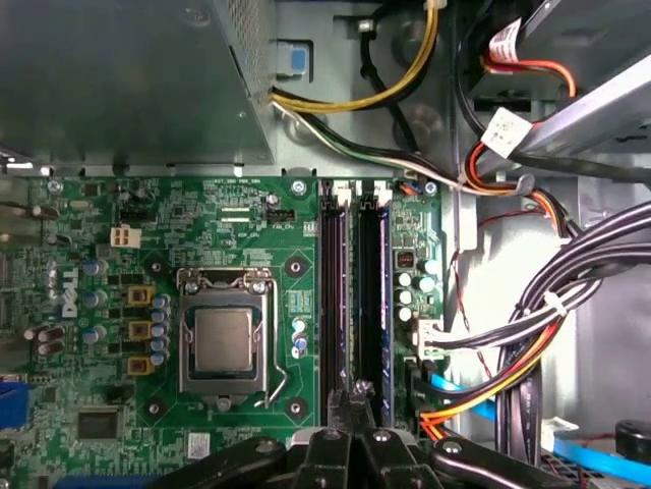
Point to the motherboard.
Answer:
[122, 295]

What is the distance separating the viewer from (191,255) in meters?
0.22

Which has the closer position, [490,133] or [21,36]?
[21,36]

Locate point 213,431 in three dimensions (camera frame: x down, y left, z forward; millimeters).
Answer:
(97, 59, 214)

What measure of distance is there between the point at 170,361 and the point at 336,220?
11.6 cm

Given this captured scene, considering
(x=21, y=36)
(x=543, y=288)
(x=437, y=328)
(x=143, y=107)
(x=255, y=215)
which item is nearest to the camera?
(x=21, y=36)

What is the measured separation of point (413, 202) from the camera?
22.4 centimetres

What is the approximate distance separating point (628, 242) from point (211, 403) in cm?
20.6

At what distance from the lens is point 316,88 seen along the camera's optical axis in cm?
23.6

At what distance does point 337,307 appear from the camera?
0.709 feet

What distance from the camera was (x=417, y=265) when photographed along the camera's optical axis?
22.0 cm

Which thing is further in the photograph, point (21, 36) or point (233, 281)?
point (233, 281)

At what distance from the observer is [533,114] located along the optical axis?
9.17 inches

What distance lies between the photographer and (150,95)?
0.451 ft

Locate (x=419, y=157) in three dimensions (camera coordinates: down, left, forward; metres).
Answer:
(-0.050, -0.052, 0.219)

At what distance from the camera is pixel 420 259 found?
0.725 feet

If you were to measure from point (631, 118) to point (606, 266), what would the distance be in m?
0.07

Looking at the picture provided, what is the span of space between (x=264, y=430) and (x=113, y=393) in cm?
8.3
